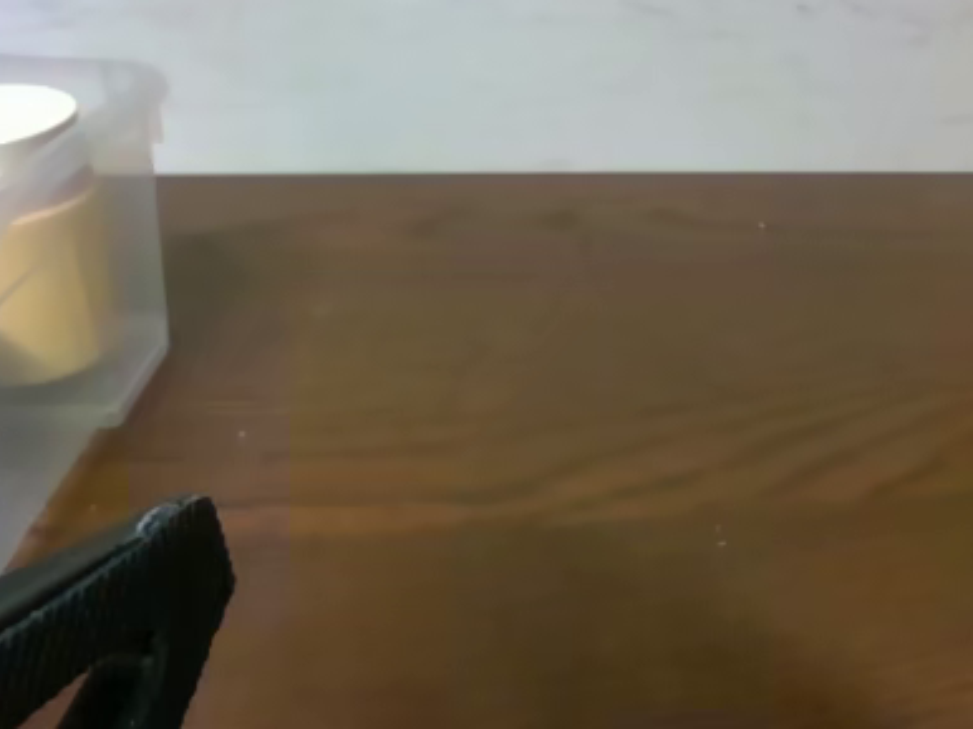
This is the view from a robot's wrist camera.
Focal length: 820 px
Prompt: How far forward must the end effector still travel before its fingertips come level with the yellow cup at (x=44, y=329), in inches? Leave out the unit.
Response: 7.1

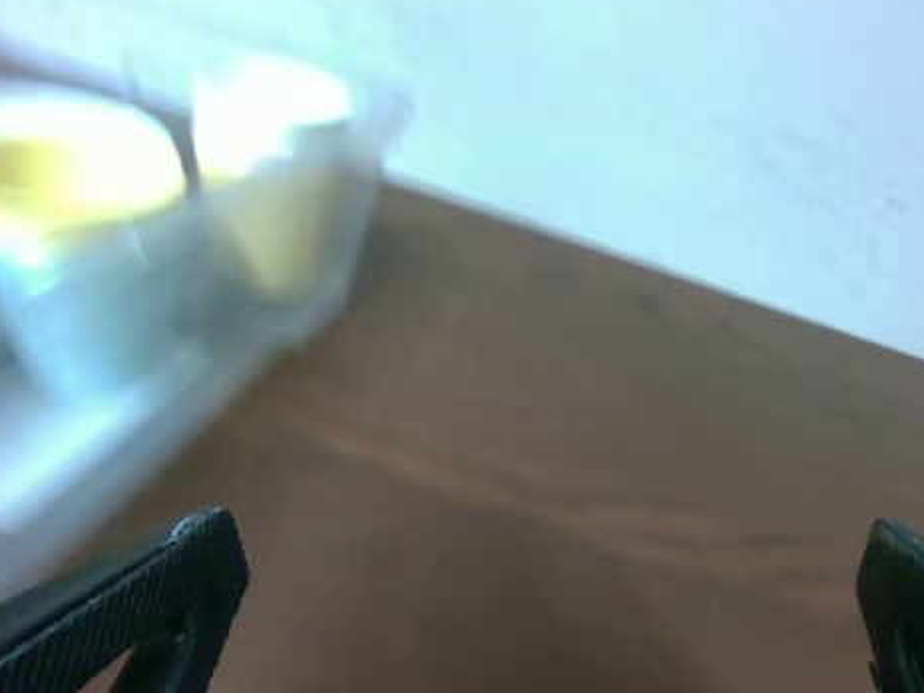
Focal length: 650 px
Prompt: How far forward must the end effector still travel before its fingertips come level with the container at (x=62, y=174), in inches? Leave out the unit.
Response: 9.1

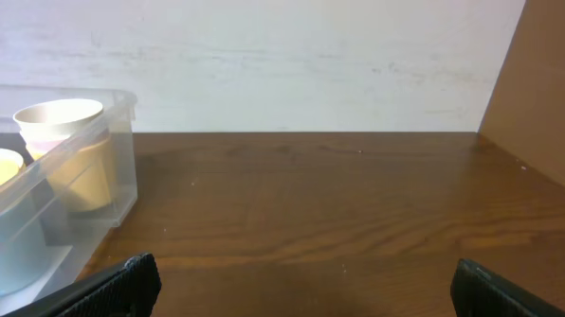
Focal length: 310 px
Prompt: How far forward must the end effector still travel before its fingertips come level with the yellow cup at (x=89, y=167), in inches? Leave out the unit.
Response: 7.2

